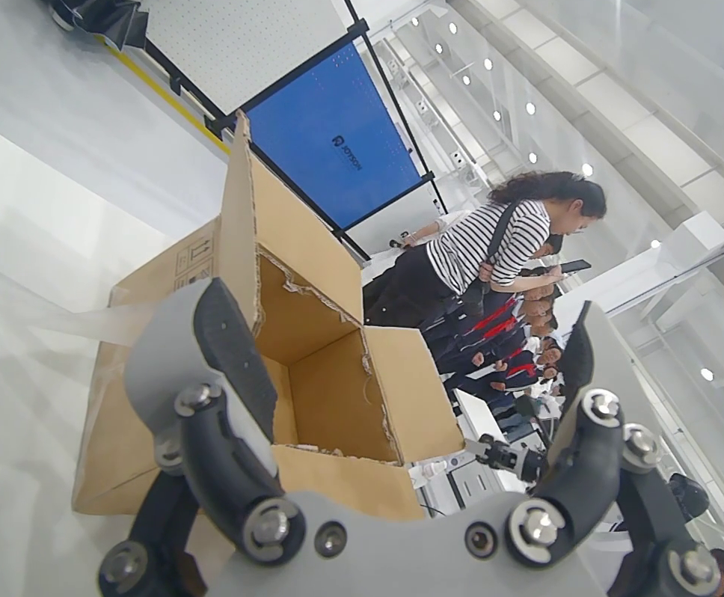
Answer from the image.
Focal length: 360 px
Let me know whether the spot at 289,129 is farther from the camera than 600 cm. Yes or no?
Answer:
no
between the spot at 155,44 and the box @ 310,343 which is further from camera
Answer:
The spot at 155,44, I'd say.
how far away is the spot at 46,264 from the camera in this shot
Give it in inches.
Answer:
Approximately 14.9 in.
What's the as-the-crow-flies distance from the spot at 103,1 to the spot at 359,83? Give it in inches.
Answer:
About 58.2 in apart.
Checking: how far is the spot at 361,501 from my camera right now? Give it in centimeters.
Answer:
The depth is 33.5 cm.
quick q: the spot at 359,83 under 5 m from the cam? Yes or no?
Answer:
yes
